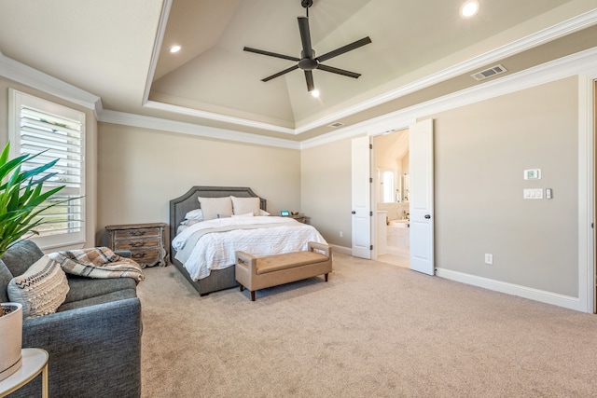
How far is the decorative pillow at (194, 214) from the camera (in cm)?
482.0
